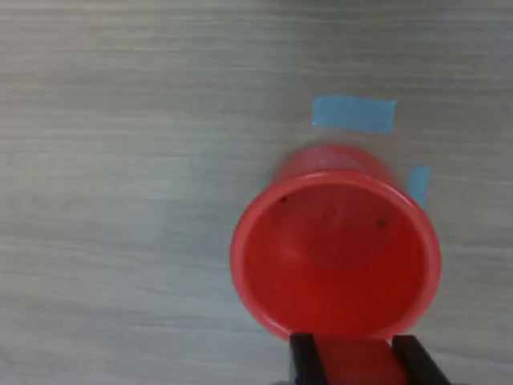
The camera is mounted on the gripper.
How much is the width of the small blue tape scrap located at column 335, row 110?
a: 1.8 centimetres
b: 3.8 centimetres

a: 1.8 centimetres

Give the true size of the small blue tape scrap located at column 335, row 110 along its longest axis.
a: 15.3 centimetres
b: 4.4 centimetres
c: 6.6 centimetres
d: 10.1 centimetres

b: 4.4 centimetres

